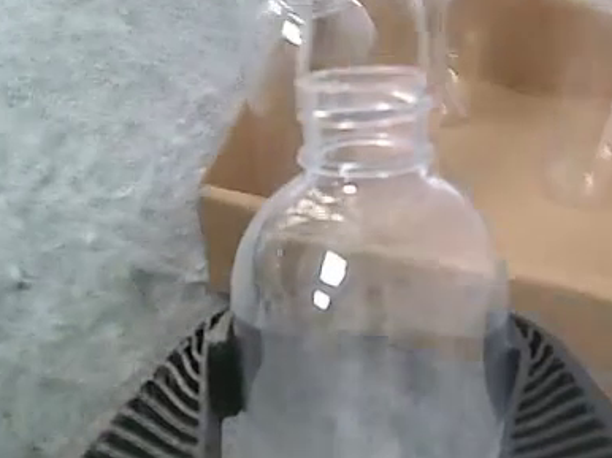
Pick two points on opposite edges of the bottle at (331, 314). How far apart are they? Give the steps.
Real span ≈ 4.5 cm
Endpoints: (235, 314), (504, 314)
Span in pixels = 504 - 235 = 269 px
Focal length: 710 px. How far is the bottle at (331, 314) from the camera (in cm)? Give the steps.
Depth = focal length * real span / span in pixels = 710 * 4.5 / 269 = 11.9 cm
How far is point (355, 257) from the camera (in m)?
0.112
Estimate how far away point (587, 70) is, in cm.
31.7
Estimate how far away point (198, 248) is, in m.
0.267
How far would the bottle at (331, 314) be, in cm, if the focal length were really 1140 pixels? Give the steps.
Depth = focal length * real span / span in pixels = 1140 * 4.5 / 269 = 19.1 cm
